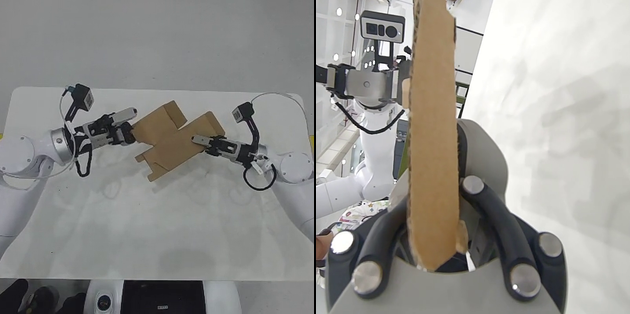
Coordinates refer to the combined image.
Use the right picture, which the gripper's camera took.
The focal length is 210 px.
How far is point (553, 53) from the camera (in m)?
0.272
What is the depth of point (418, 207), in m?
0.070
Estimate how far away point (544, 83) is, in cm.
28.4
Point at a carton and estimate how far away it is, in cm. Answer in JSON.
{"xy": [433, 109], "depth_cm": 8.0}
